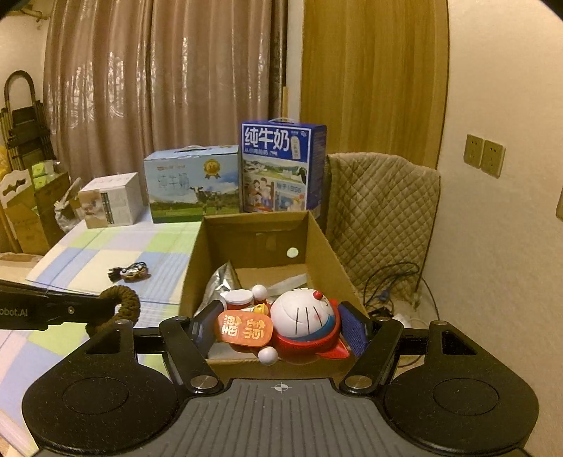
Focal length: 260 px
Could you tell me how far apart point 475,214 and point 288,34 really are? Somewhere around 1.292 metres.
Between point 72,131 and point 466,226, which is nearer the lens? Point 466,226, it seems.
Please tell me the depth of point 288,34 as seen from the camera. 1.115 metres or so.
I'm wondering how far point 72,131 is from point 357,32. Roughly 1.918 metres in a straight line.
